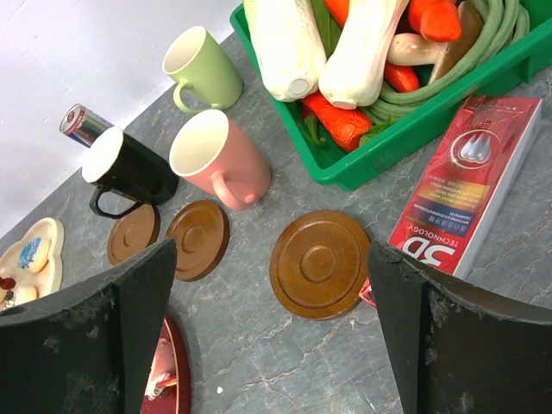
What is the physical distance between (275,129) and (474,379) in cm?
40.9

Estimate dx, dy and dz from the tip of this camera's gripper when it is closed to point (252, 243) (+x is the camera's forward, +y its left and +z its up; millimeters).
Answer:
(248, 24, -24)

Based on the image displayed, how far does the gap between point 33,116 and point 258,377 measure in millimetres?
671

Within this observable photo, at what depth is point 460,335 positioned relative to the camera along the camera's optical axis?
0.252 feet

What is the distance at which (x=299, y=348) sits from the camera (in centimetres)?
31.7

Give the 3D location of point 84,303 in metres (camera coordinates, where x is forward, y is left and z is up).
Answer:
(0.081, 0.046, -0.023)

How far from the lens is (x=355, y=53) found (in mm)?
311

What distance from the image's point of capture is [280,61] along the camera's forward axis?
0.333m

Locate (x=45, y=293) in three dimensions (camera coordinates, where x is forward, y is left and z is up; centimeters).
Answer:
(58.2, 39.9, -14.9)

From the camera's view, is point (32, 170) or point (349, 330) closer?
point (349, 330)

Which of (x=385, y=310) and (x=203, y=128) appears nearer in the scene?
(x=385, y=310)

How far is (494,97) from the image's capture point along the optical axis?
0.269 meters

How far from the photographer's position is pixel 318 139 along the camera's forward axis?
0.397 m

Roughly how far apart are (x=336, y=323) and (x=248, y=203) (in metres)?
0.151

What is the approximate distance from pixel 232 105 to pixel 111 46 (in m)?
0.280

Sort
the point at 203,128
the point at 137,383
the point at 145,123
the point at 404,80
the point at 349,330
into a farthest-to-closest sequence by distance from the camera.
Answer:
the point at 145,123, the point at 203,128, the point at 404,80, the point at 349,330, the point at 137,383

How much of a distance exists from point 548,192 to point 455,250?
93 mm

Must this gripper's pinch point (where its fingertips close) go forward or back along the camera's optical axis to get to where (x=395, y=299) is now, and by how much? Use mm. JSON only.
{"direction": "back", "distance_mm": 33}

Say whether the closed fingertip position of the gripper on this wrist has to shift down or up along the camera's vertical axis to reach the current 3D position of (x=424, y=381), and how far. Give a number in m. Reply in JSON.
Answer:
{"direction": "down", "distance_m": 0.032}

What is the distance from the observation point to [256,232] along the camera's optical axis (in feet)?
1.313

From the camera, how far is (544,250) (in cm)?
24.6

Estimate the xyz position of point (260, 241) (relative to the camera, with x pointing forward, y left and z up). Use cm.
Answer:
(39.2, 1.6, -3.8)

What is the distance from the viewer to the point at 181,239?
45.4cm

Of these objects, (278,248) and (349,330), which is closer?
(349,330)

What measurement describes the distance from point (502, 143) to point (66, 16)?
65.9 centimetres

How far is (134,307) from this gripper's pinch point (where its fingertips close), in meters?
0.062

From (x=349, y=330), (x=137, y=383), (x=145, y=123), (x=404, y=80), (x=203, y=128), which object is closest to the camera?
(x=137, y=383)
